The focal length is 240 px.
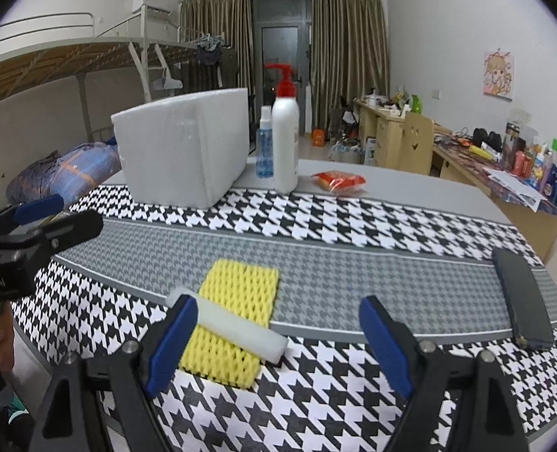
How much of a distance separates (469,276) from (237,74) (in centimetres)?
392.1

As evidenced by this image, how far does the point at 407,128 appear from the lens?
1.024 meters

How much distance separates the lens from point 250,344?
0.475ft

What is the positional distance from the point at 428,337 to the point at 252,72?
402.0 centimetres

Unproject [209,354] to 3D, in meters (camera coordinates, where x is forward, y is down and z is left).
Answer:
(0.147, 0.092, 0.050)

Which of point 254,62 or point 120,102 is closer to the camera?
point 120,102

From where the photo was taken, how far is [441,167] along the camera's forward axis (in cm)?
85.8

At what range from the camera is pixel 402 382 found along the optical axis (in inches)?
2.46

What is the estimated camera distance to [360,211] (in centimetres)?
32.2

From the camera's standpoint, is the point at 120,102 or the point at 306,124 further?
the point at 306,124

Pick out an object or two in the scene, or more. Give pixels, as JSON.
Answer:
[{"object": "dark phone", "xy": [522, 303]}, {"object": "yellow foam net sleeve", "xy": [235, 311]}]

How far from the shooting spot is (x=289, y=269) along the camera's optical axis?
0.760ft

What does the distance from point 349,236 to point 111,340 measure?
27.6 centimetres

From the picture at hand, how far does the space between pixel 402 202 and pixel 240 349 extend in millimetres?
326

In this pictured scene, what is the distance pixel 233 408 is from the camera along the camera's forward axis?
12.0 centimetres

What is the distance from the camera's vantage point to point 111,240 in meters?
0.272

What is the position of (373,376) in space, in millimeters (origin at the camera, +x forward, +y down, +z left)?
(135, 108, -69)

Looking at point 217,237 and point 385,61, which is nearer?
point 217,237
